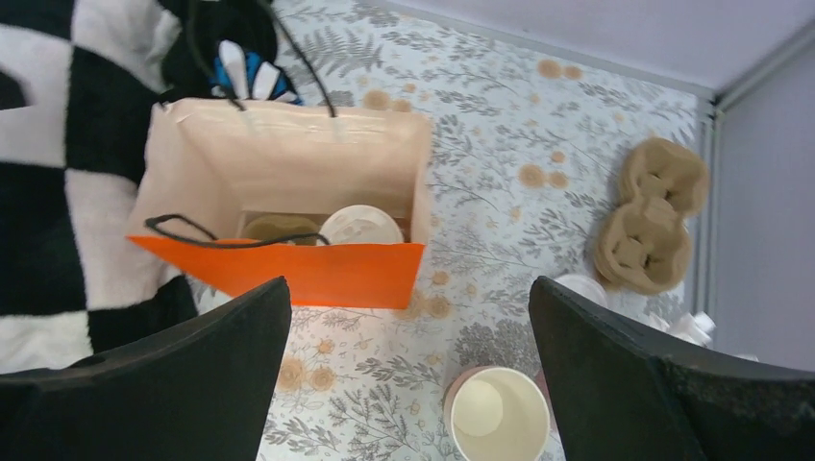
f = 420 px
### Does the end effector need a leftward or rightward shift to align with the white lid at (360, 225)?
left

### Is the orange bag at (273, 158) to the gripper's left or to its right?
left

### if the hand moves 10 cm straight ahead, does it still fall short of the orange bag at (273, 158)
yep

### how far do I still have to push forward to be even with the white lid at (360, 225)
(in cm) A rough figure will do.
around 20 cm

